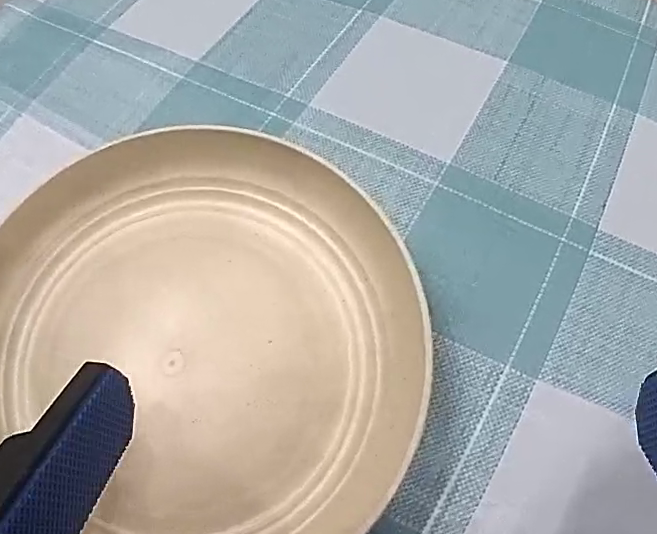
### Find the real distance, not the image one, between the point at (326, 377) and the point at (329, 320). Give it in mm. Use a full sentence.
The distance of the point at (326, 377) from the point at (329, 320) is about 24 mm.

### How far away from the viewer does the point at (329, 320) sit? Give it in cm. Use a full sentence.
In camera coordinates, the point at (329, 320) has a depth of 24.3 cm.

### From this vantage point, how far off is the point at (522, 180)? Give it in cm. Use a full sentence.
The z-distance from the camera to the point at (522, 180) is 26.7 cm.

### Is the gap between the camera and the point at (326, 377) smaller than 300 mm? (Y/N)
Y

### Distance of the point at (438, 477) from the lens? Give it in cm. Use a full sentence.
The z-distance from the camera to the point at (438, 477) is 21.4 cm.

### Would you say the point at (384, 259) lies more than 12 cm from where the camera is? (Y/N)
Y

